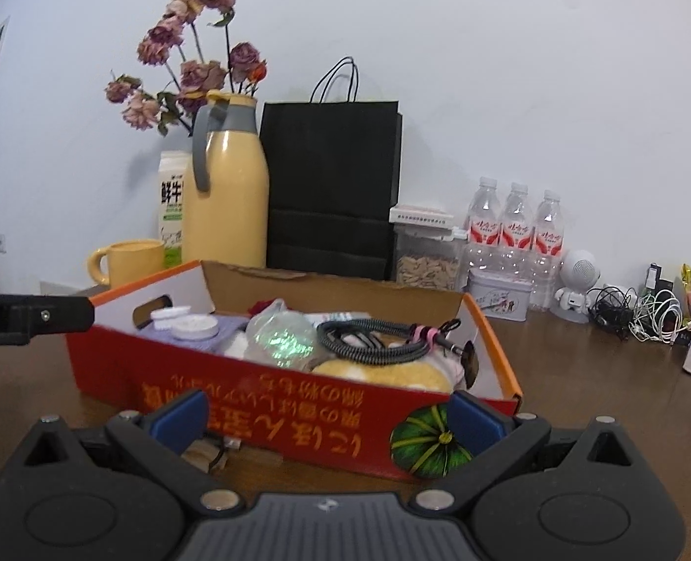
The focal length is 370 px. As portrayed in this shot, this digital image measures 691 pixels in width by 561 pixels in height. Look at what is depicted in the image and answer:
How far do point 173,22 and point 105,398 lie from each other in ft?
1.917

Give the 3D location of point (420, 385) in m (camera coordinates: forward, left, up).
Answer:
(0.212, -0.046, -0.063)

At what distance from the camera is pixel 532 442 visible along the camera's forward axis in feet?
0.237

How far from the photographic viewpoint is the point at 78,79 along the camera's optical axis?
2.618 feet

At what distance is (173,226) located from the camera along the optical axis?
2.030 feet

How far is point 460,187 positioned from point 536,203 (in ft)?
0.499

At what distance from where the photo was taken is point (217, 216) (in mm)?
501

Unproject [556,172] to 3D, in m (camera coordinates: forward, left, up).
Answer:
(0.600, -0.406, 0.213)

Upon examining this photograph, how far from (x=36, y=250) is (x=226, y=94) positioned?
110.3 cm

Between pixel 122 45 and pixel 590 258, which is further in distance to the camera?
pixel 122 45

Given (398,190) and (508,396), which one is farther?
(398,190)

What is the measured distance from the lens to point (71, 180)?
87.7 cm

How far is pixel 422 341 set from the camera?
0.855 ft

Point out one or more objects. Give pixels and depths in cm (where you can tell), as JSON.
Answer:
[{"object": "clear plastic bag", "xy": [282, 337]}, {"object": "tin", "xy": [501, 293], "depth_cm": 54.6}, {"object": "yellow plush", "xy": [383, 374]}, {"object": "coiled black cable", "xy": [378, 342]}]

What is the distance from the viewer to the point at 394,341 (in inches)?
12.10

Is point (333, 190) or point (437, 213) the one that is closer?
point (437, 213)

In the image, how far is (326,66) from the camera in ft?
2.156

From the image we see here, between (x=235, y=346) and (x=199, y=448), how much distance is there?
101 mm
